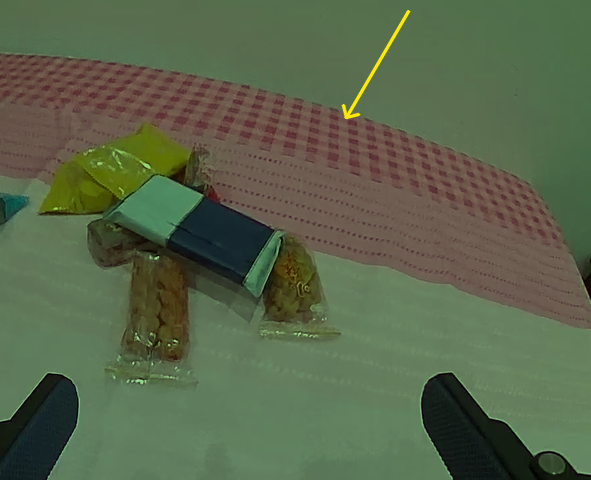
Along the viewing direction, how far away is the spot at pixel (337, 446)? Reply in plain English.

Looks like 23 centimetres.

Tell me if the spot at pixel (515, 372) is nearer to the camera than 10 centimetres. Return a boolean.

false

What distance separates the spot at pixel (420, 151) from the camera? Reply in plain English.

53 centimetres or so.

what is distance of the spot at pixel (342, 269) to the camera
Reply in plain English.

Maybe 34 centimetres.

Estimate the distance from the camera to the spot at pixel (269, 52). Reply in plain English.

About 51 centimetres.

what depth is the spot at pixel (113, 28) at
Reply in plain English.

I'd say 49 centimetres.

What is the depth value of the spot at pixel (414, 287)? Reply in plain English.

34 centimetres from the camera.

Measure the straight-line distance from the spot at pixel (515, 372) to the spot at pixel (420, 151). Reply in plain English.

Somewhere around 33 centimetres.

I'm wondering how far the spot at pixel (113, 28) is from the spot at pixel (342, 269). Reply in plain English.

Approximately 48 centimetres.

